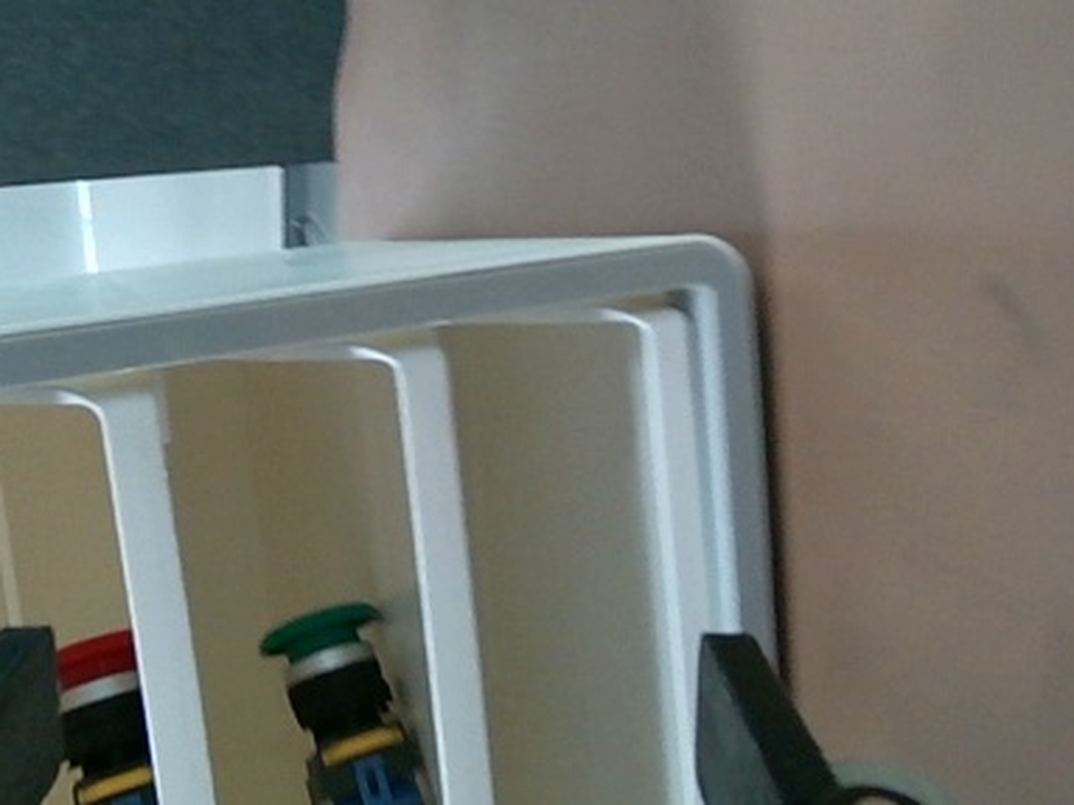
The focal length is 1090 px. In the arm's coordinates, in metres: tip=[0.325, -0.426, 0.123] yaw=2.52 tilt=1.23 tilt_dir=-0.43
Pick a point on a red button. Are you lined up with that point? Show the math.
Red button: at (105, 778)
Spot straight below the gripper: (1028, 532)
Gap right in the picture ≈ -0.134 m
Gap up in the picture ≈ -0.107 m
Picture right, in the arm's axes = (cos(yaw), sin(yaw)) = (cos(2.52), sin(2.52)) = (-0.813, 0.582)
Picture up, in the arm's axes = (-sin(yaw), cos(yaw)) = (-0.582, -0.813)
Move = gap right × picture right + gap up × picture up = -0.134 × (-0.813, 0.582) + (-0.107) × (-0.582, -0.813) = (0.171, 0.009) m
New position = tip + move = (0.325, -0.426) + (0.171, 0.009) = (0.496, -0.417) m
Length of the move = √(0.171² + 0.009²) = 0.171 m
Lined up (within 0.02 m)? 0.171 ≥ 0.02, so no
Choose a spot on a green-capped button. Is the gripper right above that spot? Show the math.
Green-capped button: at (332, 733)
Spot straight below the gripper: (1028, 532)
Gap right in the picture ≈ -0.130 m
Gap up in the picture ≈ -0.108 m
Picture right, in the arm's axes = (cos(yaw), sin(yaw)) = (cos(2.52), sin(2.52)) = (-0.813, 0.582)
Picture up, in the arm's axes = (-sin(yaw), cos(yaw)) = (-0.582, -0.813)
Move = gap right × picture right + gap up × picture up = -0.130 × (-0.813, 0.582) + (-0.108) × (-0.582, -0.813) = (0.169, 0.012) m
New position = tip + move = (0.325, -0.426) + (0.169, 0.012) = (0.494, -0.414) m
Length of the move = √(0.169² + 0.012²) = 0.169 m
Lined up (within 0.02 m)? 0.169 ≥ 0.02, so no
